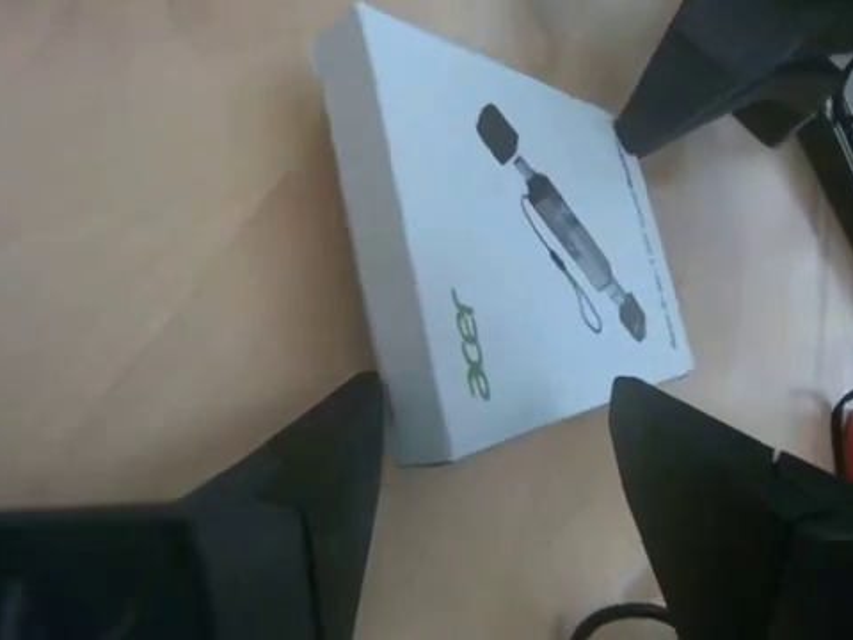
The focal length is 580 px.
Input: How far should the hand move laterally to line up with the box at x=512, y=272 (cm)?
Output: That's 0.3 cm right.
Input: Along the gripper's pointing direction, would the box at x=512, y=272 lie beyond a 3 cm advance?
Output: No.
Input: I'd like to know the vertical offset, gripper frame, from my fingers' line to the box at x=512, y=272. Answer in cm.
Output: Around 2.4 cm up, I think.
